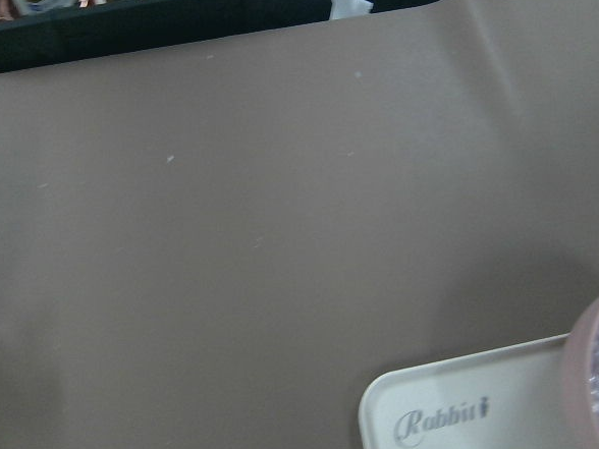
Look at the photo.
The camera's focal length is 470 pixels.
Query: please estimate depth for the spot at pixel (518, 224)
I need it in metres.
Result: Close to 0.471 m.
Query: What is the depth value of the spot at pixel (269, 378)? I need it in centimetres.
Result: I'd say 39.9 cm.
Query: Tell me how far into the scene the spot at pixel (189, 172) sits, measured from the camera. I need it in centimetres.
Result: The spot at pixel (189, 172) sits about 45.7 cm away.
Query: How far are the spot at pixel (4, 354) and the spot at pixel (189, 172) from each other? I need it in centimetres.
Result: ~22.2 cm
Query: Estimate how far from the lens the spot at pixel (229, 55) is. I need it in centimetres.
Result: Roughly 50.7 cm.
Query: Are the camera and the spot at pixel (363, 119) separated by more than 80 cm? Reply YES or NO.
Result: NO
